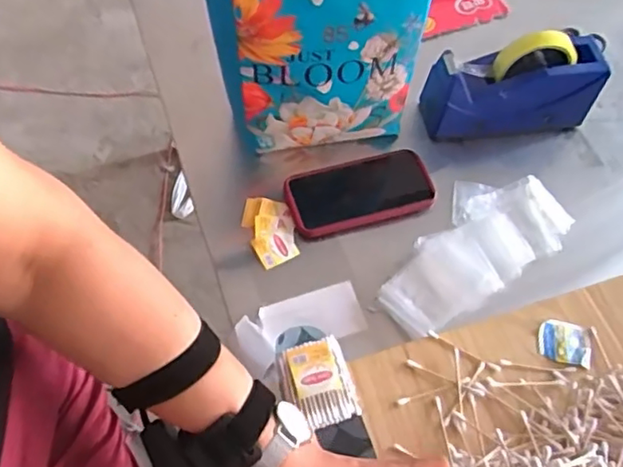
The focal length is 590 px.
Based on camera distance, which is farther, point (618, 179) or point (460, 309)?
point (618, 179)

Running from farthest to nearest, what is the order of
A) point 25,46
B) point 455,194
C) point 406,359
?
point 25,46 > point 455,194 > point 406,359

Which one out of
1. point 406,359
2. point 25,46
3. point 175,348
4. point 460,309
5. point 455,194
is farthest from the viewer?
point 25,46

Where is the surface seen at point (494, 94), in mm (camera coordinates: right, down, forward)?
(220, -167, 715)

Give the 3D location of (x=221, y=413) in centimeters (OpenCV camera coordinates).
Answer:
(-5.6, 11.2, 36.8)

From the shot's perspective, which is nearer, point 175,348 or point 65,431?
point 175,348

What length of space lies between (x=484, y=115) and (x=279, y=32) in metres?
0.296

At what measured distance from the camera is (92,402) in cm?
45.6

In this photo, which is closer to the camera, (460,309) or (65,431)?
(65,431)

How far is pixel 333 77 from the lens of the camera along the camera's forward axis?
644mm

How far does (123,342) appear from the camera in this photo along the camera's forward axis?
0.358m

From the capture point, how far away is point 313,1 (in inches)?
22.25

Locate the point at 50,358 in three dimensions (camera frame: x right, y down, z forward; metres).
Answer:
(-0.193, 0.092, 0.435)

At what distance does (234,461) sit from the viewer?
1.205 ft

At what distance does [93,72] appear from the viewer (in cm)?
146.7

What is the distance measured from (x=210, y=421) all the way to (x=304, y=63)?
0.393m

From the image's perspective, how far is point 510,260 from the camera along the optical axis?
2.136 feet

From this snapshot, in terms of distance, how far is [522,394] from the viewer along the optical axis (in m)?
0.536

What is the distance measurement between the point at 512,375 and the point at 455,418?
0.071 m

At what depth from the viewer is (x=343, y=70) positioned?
2.097 ft

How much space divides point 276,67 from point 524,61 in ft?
1.024

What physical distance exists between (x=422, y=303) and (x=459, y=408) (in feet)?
0.440

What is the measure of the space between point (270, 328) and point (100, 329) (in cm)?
27.8
